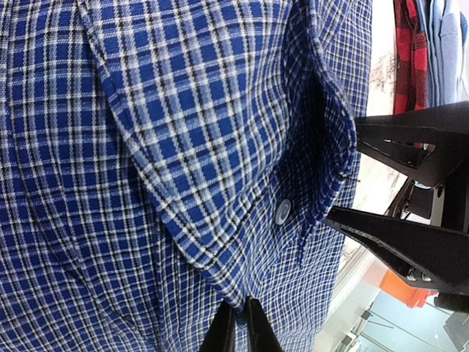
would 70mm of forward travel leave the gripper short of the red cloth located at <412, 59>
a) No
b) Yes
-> b
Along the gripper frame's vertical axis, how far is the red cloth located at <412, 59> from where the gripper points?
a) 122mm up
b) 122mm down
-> a
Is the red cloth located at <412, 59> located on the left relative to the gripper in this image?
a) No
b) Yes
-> a
